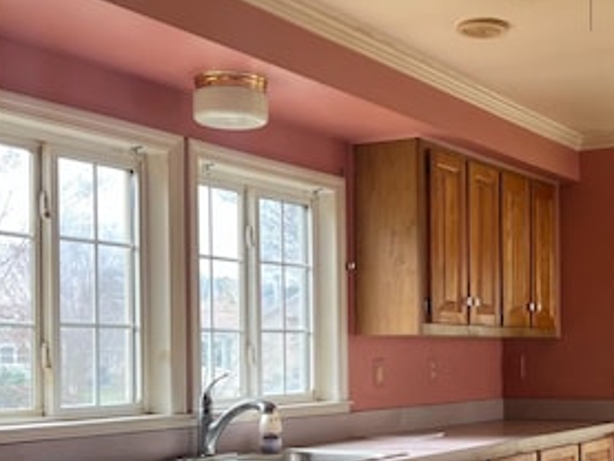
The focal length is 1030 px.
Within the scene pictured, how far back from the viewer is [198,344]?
3.46 meters

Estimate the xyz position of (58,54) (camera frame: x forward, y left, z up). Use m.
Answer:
(3.11, 0.68, 0.48)

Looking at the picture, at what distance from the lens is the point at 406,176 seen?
161 inches

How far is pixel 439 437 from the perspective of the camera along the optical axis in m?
4.04

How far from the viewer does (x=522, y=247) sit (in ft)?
15.6

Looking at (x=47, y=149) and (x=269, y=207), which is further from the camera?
(x=269, y=207)

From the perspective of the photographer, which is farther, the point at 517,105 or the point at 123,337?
the point at 517,105

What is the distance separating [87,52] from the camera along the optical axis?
3.07m

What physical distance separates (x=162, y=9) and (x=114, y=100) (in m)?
0.56

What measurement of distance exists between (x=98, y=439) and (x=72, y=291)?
0.46 m

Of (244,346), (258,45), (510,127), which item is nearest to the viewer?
(258,45)

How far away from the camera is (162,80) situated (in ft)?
11.0

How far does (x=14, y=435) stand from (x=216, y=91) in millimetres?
1122

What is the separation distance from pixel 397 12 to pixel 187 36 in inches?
29.2

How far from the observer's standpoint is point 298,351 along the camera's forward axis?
4.03 m

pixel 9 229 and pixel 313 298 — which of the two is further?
pixel 313 298

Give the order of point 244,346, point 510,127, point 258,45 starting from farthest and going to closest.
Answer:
point 510,127, point 244,346, point 258,45

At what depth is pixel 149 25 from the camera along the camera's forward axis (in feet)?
9.18

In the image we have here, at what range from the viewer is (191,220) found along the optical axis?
11.4 feet

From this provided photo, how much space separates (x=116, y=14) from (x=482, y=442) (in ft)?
6.71

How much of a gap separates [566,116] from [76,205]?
234 cm

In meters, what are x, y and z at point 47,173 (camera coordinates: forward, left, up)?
(3.17, 0.74, 0.15)

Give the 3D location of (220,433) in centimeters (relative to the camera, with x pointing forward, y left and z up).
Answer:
(346, 29, -68)
